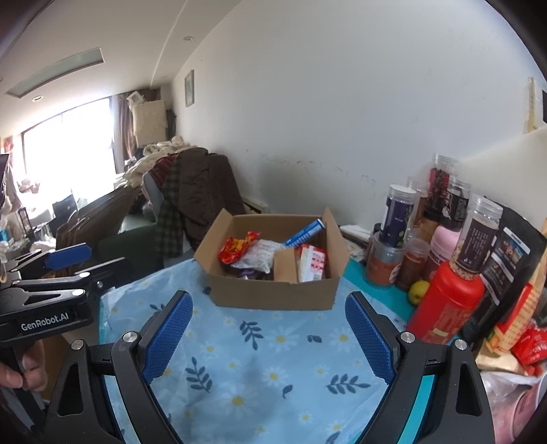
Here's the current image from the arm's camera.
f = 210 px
Prompt: Width of the cardboard box at <282, 293> please. Report lengths in cm.
Response: about 26.5 cm

Prompt: Estimate the true distance between the red canister at <426, 322> and the cardboard box at <282, 293>. Report lengths in cm.
Response: about 25.9 cm

Prompt: From this vantage point, how far off is the red canister at <426, 322> in cm?
Response: about 24.9 cm

